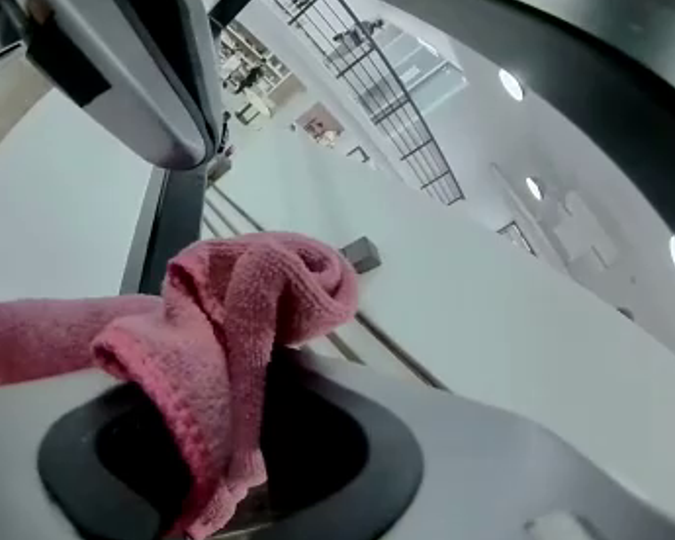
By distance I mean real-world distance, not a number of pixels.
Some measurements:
Tell me how far it is between the spot at [347, 329] and the spot at [427, 368]. Tell me briefly. 46 centimetres
depth of the spot at [347, 329]
Answer in a sentence. It's about 164 centimetres away.
is the spot at [335, 157] closer than 100 centimetres to the camera
Return a boolean. False
ok so the spot at [427, 368] and the spot at [272, 218], which one is further away from the camera in this shot
Tell me briefly. The spot at [272, 218], by depth.
Report the depth difference of the spot at [327, 100] with respect to the spot at [280, 30]. Tell me briefly. Around 122 centimetres deeper.
If I'm looking through this camera, how far away is the spot at [269, 132]? Answer in a sentence. That's 299 centimetres.
